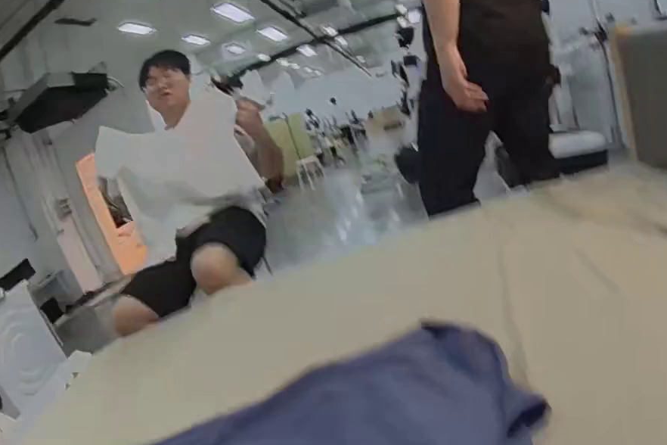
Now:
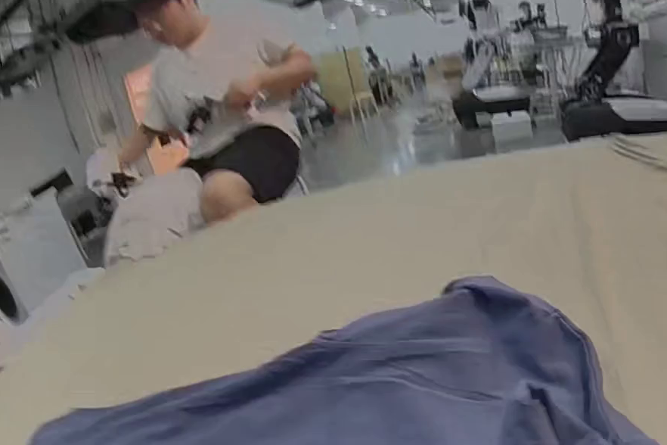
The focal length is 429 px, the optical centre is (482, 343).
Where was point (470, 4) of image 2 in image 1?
[400, 64]
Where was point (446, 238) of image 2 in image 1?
[401, 301]
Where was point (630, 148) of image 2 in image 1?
[550, 199]
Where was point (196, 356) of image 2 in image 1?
[215, 418]
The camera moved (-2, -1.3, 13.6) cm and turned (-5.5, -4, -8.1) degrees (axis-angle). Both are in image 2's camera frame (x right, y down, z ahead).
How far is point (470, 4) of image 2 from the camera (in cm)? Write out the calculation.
Same point in image 1: (400, 64)
Lens distortion: too large to triangulate
Estimated depth ≈ 302.7 cm
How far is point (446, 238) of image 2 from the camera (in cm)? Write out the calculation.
Same point in image 1: (401, 301)
Lens distortion: small
With the camera's turn undone = (401, 301) rotated by (5.5, 4, 8.1) degrees = (440, 251)
Parallax in y = 251 − 238 = 13 px
Pixels from centre = 251 − 343 = -92 px
Depth = (focal length × move down − pixels from centre × move ahead) / parallax = (429 × (-1.3) − (-92) × 13.6) / 13 = (-557.7 − (-1251.2)) / 13 = 693.5 / 13 = 53.3 cm
